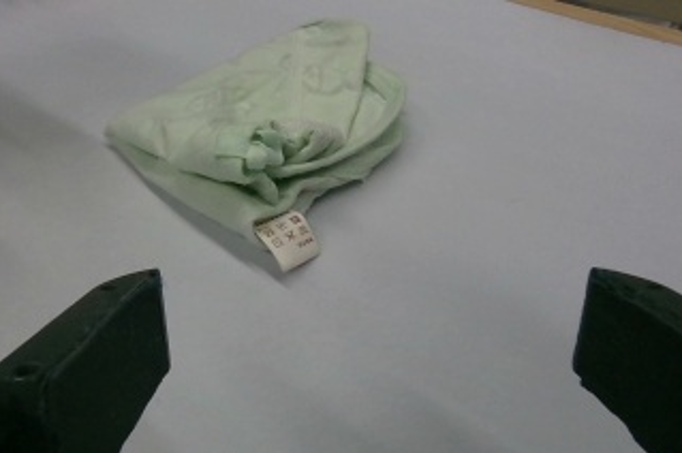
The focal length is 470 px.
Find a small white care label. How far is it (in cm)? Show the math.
Location: (285, 236)
Opposite edges: (276, 217), (299, 263)
Size in the image = √((299 − 276)² + (263 − 217)²) = 51 px
Actual size ≈ 2.0 cm
Distance = focal length × actual size ÷ size in the image = 470 × 2.0 ÷ 51 = 18.4 cm
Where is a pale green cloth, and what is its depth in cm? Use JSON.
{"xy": [276, 129], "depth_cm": 17.6}
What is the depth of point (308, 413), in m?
0.132
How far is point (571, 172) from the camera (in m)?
0.210
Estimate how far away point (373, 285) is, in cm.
16.4
